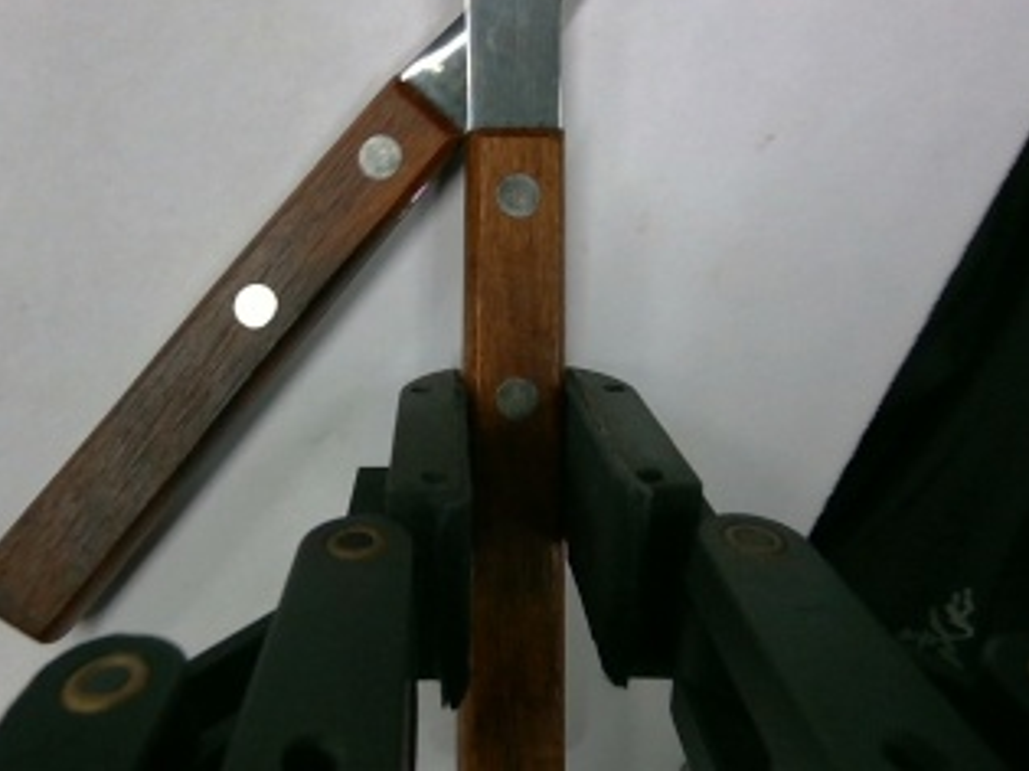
Report the longest visible dimension of the wooden handle near (76,534). Approx. 9.5 centimetres.
Does the wooden handle near (76,534) stretch wider than 3 centimetres? Write 1 for yes and 0 for no. 0
From where this photo was taken, how far away is the wooden handle near (76,534)? Approx. 10.3 centimetres.
